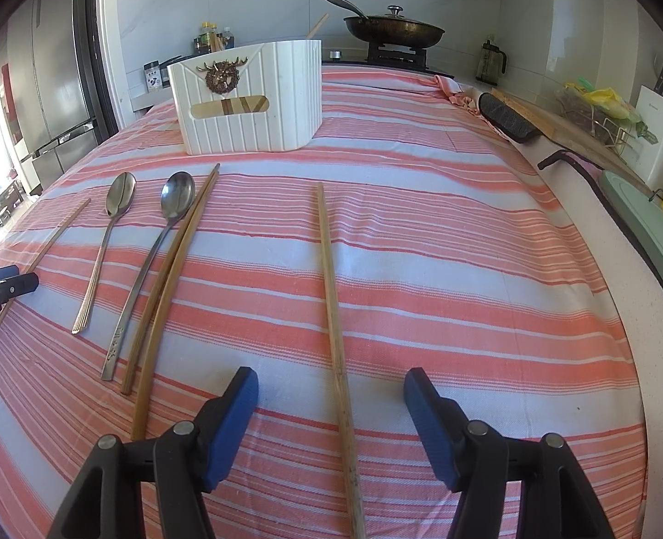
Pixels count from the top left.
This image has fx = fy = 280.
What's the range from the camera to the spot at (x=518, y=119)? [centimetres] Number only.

30.0

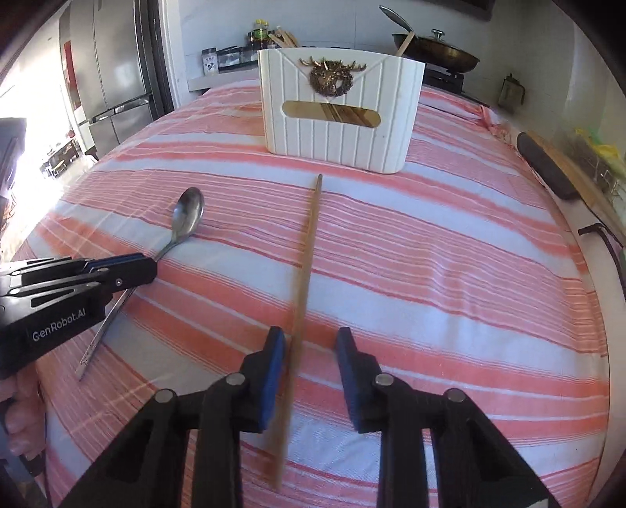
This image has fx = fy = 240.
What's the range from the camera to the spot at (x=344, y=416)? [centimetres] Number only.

10.1

